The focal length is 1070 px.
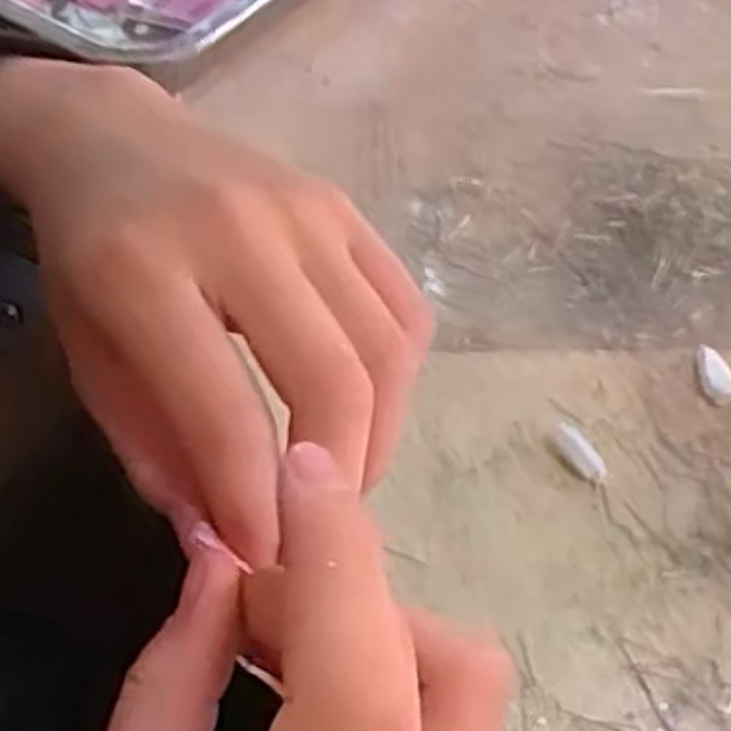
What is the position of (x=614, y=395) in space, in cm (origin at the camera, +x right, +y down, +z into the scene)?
(9.4, 1.1, 40.0)

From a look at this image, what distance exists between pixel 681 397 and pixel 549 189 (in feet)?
0.392

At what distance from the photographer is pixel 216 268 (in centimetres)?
22.3

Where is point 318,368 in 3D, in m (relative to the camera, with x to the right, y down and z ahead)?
(-0.009, 0.001, 0.221)

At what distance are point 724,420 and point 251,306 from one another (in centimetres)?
23.8

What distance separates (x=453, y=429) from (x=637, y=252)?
0.387 ft

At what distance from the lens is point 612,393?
401 mm

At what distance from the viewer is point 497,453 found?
0.385 metres

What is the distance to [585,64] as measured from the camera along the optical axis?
1.740 ft

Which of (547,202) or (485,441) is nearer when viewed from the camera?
(485,441)

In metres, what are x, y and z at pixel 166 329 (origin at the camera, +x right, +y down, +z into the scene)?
(-0.040, -0.007, 0.217)

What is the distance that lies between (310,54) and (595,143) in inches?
5.75

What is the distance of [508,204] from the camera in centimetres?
46.5

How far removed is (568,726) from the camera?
0.322m

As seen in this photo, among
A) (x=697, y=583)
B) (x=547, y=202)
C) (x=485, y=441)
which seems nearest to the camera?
(x=697, y=583)

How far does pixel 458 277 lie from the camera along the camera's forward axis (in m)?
0.441

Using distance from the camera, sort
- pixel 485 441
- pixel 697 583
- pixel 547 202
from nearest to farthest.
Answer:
pixel 697 583 → pixel 485 441 → pixel 547 202

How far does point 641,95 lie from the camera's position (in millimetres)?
514

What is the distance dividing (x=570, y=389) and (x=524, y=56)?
21.1 centimetres

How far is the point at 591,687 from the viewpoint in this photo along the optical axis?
0.330 m
